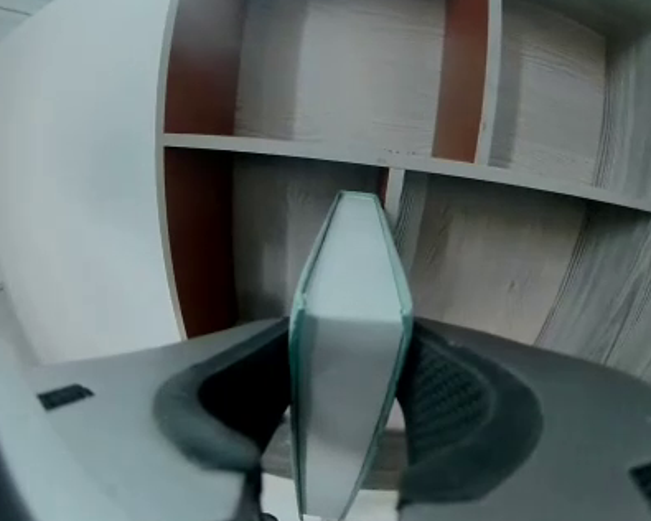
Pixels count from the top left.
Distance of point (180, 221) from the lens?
25.7 cm
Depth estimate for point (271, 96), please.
27.5 cm
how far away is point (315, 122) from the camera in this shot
28.4 cm
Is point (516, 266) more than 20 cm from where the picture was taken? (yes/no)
yes
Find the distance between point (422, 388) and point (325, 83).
31.9 cm
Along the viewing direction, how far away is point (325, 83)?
25.8 cm
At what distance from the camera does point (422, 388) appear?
8.2 cm
